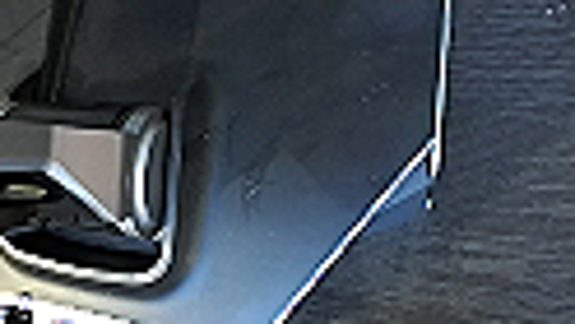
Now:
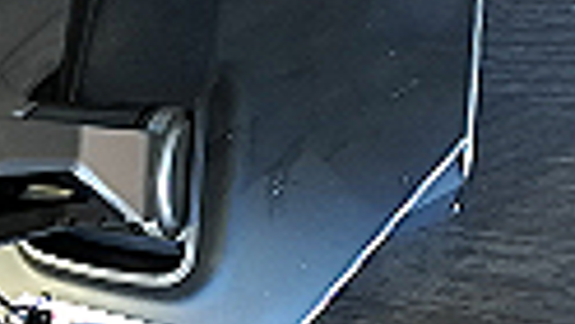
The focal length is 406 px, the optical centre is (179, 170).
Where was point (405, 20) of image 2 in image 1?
[377, 24]
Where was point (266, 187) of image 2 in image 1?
[243, 187]
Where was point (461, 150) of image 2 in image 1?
[429, 150]
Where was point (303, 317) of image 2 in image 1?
[276, 314]
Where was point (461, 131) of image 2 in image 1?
[429, 132]
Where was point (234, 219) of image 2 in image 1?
[211, 218]
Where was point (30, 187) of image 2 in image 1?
[8, 187]
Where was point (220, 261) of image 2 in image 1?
[196, 260]
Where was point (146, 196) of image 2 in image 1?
[121, 196]
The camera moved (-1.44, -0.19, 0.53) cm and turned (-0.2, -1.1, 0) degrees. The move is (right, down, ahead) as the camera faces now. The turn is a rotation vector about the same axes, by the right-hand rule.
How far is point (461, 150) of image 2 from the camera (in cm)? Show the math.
In image 1: (429, 150)
Lens distortion: small
Without the rotation = (429, 150) rotated by (0.2, 1.1, 0) degrees = (440, 148)
Disparity in x = 440 - 461 = -21 px
Pixels from centre = 440 - 179 = 261 px
Depth = (focal length * move right - pixels from centre * move ahead) / disparity = (406 * (-1.44) - 261 * 0.53) / (-21) = (-584.64 - 138.33) / (-21) = -722.97 / (-21) = 34.4 cm
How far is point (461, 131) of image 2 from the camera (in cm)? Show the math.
In image 1: (429, 132)
Lens distortion: small
Without the rotation = (429, 132) rotated by (0.2, 1.1, 0) degrees = (440, 130)
Disparity in x = 440 - 461 = -21 px
Pixels from centre = 440 - 179 = 261 px
Depth = (focal length * move right - pixels from centre * move ahead) / disparity = (406 * (-1.44) - 261 * 0.53) / (-21) = (-584.64 - 138.33) / (-21) = -722.97 / (-21) = 34.4 cm
